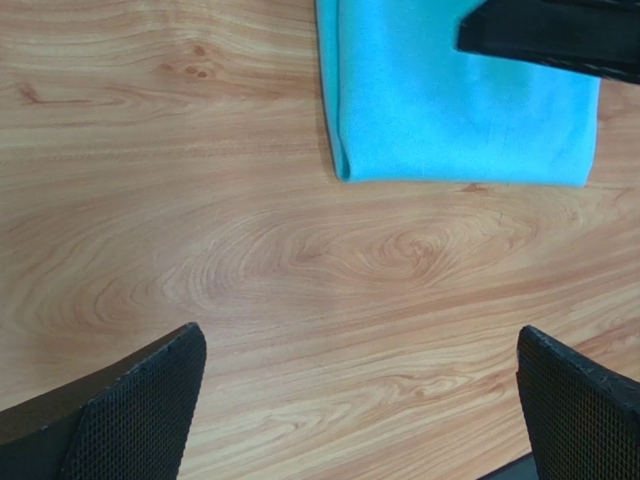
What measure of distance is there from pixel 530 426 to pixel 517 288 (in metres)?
0.27

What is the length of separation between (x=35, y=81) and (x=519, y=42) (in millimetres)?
199

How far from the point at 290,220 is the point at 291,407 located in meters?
0.10

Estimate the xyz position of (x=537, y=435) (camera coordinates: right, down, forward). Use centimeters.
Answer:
(5.2, 4.7, 12.3)

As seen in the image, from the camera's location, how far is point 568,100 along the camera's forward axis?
14.91 inches

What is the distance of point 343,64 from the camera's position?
0.30 m

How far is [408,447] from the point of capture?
332 mm

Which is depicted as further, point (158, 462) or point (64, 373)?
point (64, 373)

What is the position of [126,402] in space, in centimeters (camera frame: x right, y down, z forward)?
(-3.5, 3.0, 10.0)

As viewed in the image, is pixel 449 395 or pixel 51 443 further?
pixel 449 395

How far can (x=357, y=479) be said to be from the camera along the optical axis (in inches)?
12.35

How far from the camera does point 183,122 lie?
270 mm

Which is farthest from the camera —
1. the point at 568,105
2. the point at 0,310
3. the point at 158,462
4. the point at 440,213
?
the point at 568,105

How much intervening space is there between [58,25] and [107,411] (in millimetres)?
208

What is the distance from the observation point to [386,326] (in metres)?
0.33

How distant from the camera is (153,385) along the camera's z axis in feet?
0.37

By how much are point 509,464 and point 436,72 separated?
277 millimetres

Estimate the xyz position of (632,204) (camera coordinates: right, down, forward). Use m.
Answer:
(0.275, -0.032, 0.457)

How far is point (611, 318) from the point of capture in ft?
1.45

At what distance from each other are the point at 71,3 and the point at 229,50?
7.1 cm

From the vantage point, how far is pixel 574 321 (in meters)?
0.42

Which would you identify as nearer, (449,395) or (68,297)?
(68,297)

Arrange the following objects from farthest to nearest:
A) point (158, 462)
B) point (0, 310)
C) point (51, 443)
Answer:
point (0, 310), point (158, 462), point (51, 443)
